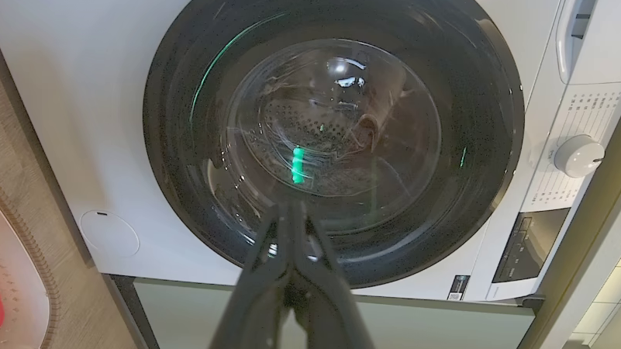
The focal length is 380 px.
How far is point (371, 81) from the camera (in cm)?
46.3
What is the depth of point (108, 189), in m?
0.61
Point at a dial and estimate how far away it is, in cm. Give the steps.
Pixel: (578, 155)
Opposite edges: (566, 174), (590, 137)
Span in the image = sqrt((590 - 566)^2 + (174 - 137)^2) = 44 px
Physical span: about 5.2 cm
Depth = focal length * physical span / span in the image = 380 * 5.2 / 44 = 44.9 cm
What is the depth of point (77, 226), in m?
0.70
